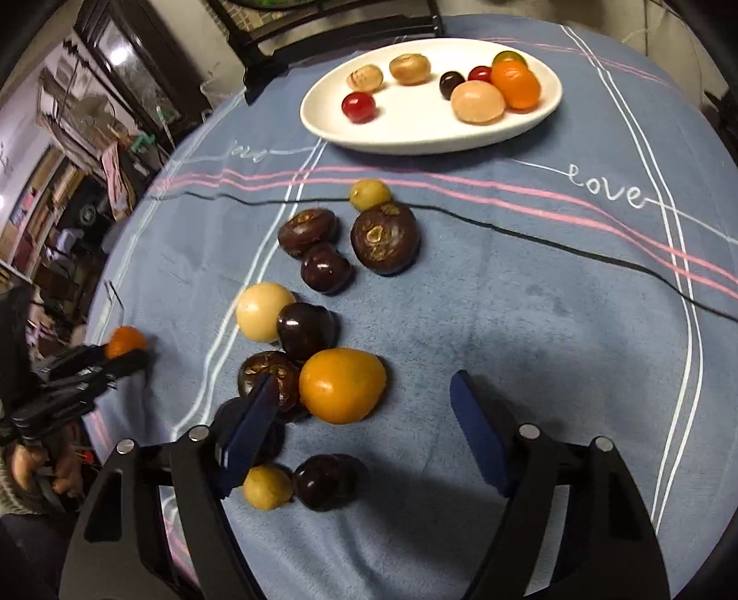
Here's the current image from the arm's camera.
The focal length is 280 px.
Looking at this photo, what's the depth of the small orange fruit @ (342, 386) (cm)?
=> Maybe 12.0cm.
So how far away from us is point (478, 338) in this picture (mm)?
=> The camera is 137mm from point (478, 338).
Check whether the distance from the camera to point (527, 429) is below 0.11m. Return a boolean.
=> True
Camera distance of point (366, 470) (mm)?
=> Estimated at 127mm.
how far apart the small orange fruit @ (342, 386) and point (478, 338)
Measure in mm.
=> Around 72mm, point to point.
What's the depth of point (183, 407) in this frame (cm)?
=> Point (183, 407) sits about 18.0cm away.
